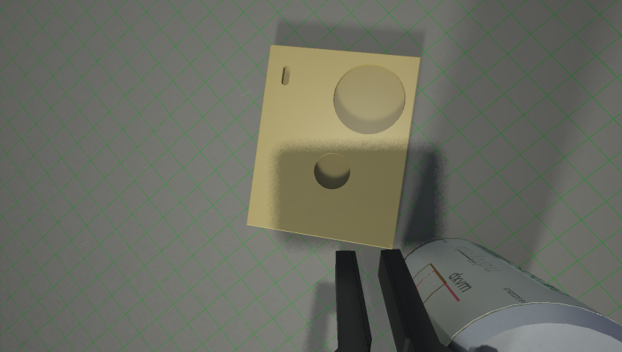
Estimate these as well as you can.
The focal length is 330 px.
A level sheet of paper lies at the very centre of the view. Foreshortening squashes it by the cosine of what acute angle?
8°

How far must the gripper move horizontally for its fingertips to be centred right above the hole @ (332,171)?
4 centimetres

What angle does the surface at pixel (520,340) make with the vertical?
90°

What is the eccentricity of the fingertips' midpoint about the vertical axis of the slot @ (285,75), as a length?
11 centimetres

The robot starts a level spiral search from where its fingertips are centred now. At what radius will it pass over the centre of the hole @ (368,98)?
8 centimetres

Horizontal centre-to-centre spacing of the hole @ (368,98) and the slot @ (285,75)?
5 centimetres

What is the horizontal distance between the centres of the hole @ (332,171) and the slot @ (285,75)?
7 centimetres

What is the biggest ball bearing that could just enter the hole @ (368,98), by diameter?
4 centimetres

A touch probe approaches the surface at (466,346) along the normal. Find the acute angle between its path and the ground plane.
45°

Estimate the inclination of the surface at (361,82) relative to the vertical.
90°

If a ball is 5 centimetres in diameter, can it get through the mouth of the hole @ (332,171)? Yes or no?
No

